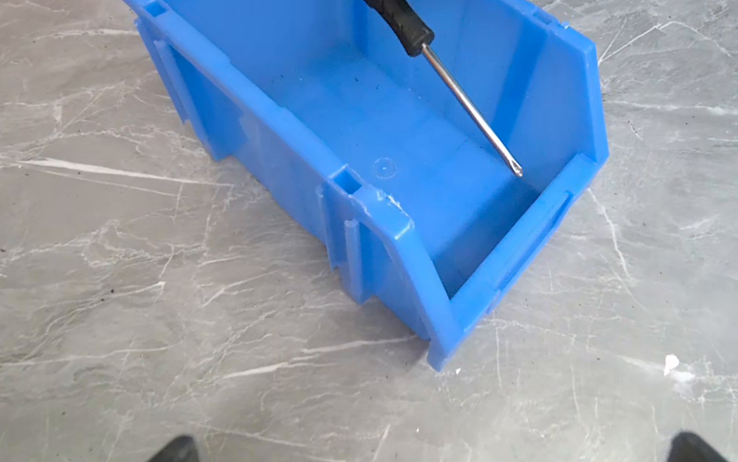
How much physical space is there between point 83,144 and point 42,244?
0.225 ft

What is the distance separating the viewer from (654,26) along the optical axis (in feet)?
1.306

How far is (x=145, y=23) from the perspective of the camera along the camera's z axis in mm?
251

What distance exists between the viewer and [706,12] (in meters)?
0.406

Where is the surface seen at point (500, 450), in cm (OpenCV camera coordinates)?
(6.9, 10.4, 24.9)

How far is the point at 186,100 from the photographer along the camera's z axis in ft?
0.914

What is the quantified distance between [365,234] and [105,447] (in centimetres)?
16.4

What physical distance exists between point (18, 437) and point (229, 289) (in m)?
0.109

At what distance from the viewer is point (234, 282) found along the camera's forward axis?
0.296 metres

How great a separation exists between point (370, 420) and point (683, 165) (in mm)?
278

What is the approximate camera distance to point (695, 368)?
0.854 ft

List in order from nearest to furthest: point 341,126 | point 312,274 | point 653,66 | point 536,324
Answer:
point 536,324, point 312,274, point 341,126, point 653,66

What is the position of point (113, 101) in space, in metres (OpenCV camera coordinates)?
(-0.175, -0.088, 0.364)

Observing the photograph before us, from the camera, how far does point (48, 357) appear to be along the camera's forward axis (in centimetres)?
28.2

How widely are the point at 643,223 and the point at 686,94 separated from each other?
0.139 metres

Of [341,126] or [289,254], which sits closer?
[289,254]

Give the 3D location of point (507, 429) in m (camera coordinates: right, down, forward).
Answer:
(0.074, 0.096, 0.253)

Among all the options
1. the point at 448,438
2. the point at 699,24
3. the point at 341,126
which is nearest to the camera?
the point at 448,438

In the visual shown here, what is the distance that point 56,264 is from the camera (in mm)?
306

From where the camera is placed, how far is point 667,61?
37.7 centimetres

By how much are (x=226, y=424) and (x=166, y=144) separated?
0.178m

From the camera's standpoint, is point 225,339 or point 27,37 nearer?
point 225,339

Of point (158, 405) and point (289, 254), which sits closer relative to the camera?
point (158, 405)
